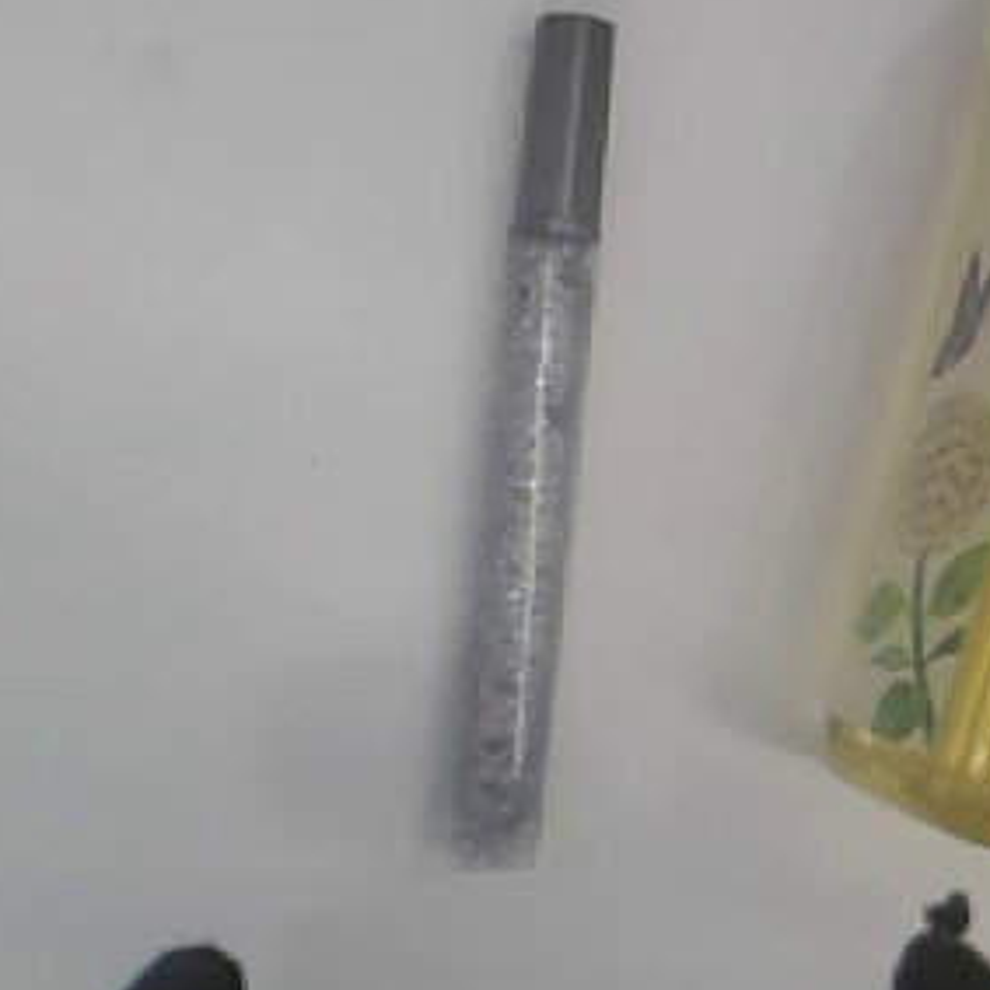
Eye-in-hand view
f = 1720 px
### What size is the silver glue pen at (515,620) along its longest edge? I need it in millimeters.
128

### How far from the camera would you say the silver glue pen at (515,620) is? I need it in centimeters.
25.9

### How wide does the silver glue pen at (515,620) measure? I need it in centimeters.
1.3

